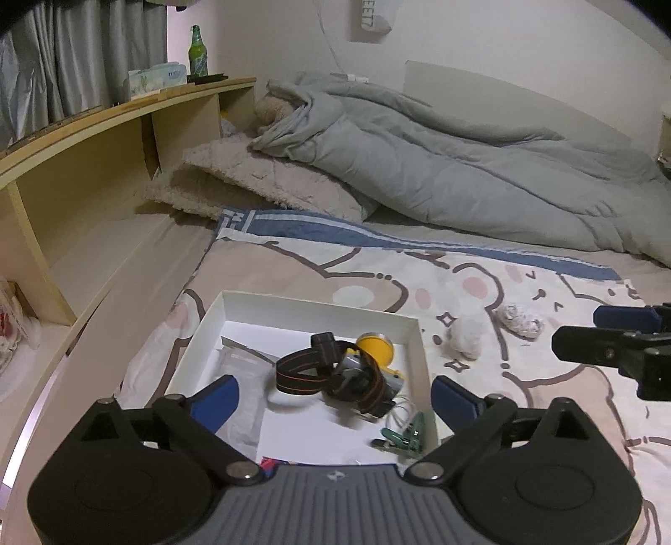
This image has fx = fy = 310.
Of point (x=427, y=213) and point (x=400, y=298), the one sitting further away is point (x=427, y=213).
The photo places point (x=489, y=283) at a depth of 51.5 cm.
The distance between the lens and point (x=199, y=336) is 35.3 cm.
